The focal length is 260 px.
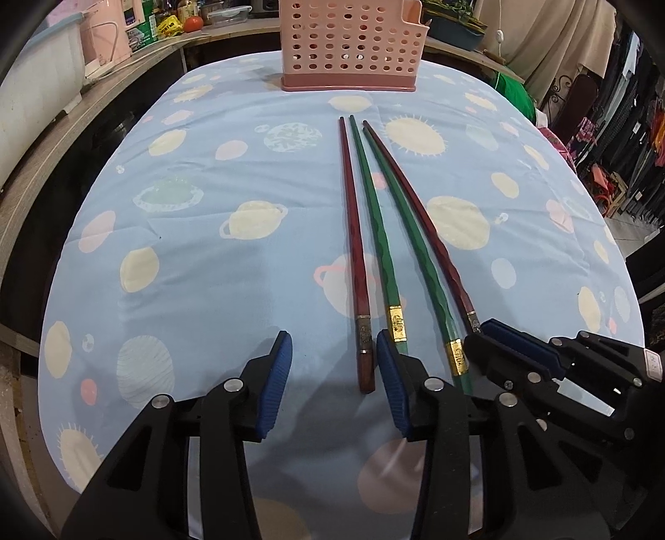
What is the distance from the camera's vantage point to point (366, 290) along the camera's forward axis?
0.465 feet

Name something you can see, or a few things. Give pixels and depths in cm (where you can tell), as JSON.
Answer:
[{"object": "pink perforated basket", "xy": [353, 45]}, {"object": "planet-print tablecloth", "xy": [186, 258], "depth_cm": 14.5}]

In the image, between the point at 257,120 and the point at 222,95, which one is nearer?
the point at 257,120

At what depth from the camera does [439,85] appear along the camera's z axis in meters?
0.315

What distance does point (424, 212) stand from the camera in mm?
170

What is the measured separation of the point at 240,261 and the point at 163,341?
68mm

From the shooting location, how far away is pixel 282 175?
182 millimetres

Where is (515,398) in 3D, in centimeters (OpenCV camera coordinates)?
(6.2, 4.4, 6.2)

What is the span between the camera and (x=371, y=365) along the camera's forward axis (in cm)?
12.2

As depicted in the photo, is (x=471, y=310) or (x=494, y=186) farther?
(x=494, y=186)

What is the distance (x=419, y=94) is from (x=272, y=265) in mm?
315

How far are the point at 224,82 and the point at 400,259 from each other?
36.8cm

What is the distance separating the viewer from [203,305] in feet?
0.433

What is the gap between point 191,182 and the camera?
0.175 meters

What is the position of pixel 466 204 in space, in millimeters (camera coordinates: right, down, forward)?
(107, -53, 182)

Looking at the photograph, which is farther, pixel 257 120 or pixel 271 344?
pixel 257 120

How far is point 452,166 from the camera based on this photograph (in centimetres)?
20.3

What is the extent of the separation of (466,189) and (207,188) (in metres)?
0.213
